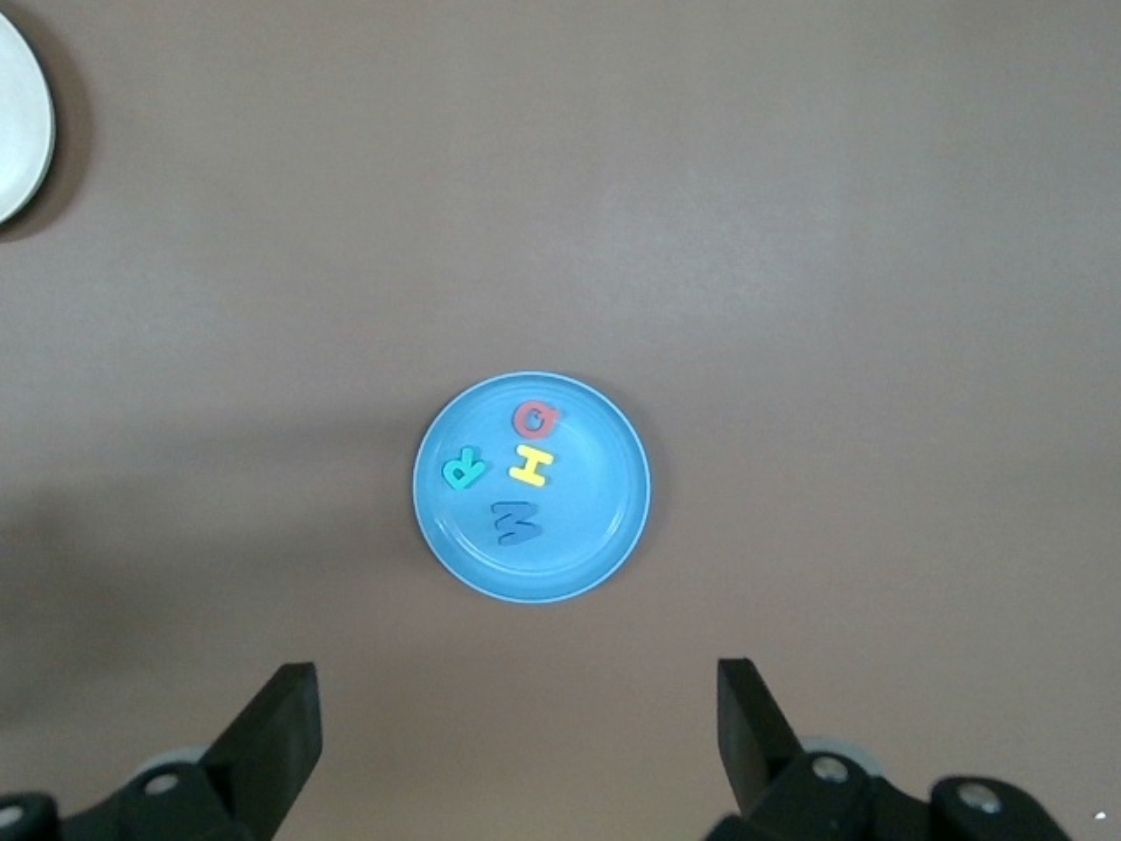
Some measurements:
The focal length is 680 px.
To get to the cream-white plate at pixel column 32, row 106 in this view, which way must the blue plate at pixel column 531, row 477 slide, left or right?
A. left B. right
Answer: A.
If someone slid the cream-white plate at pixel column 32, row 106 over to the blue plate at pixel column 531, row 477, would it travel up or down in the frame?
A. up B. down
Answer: B.
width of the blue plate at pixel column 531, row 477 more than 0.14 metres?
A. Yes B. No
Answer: A.
